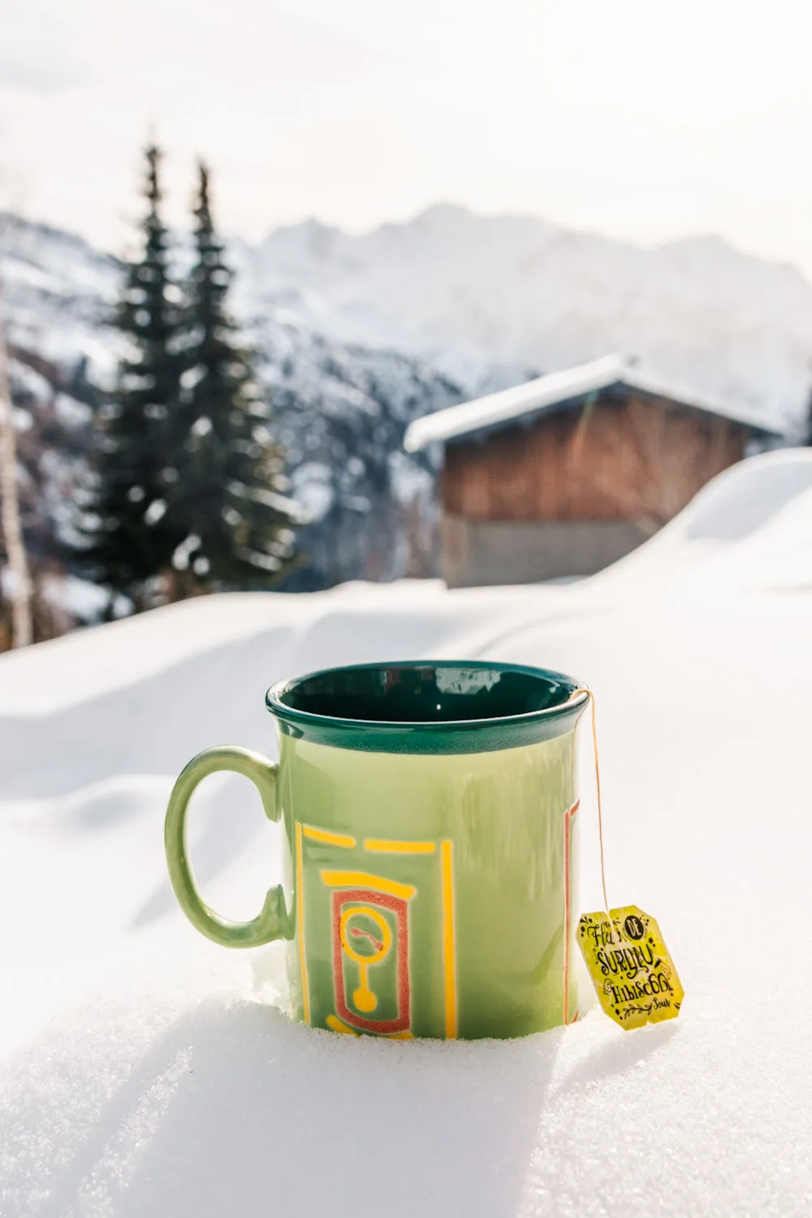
Need to know how long the mug rim is before moving on. around 8.7 centimeters
How wide is the green ceramic mug, so I know how far to open the claw? around 10.1 centimeters
At what distance from the camera does the mug rim appear? around 31.0 centimeters
